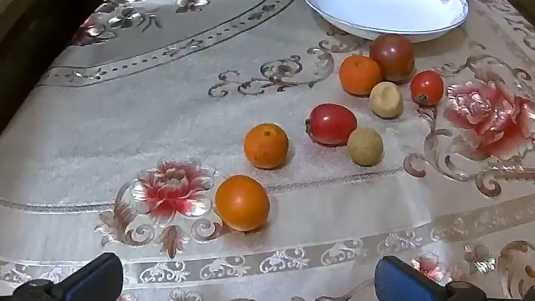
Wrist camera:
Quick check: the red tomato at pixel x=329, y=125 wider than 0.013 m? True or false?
true
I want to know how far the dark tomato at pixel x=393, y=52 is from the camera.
about 0.300 m
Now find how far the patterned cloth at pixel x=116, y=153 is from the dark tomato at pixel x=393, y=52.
about 0.241 m
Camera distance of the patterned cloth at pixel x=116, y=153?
about 0.291 m
